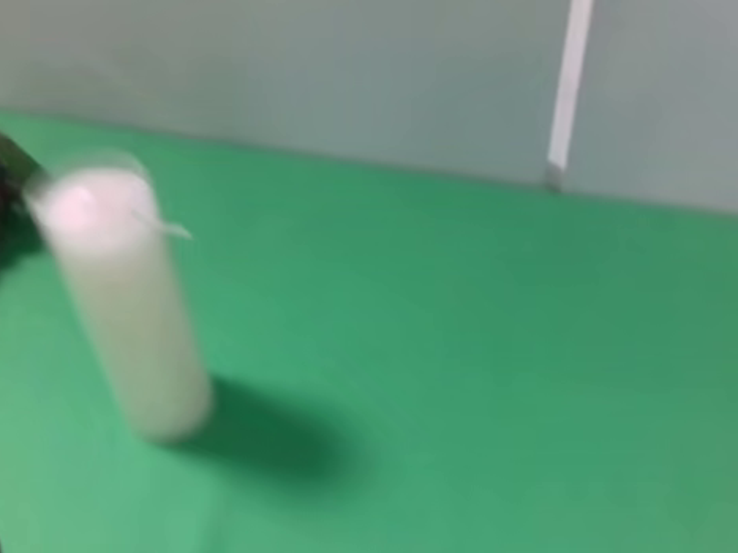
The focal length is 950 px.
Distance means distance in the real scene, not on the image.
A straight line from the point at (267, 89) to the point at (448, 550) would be 0.322 m long.
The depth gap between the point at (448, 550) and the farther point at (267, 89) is 0.175 m.
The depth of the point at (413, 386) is 0.515 m.
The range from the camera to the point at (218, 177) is 0.645 m.
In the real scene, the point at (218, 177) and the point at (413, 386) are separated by 0.221 m, point to point.
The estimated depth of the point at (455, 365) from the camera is 0.523 m.
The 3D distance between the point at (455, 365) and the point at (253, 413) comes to 0.114 m.
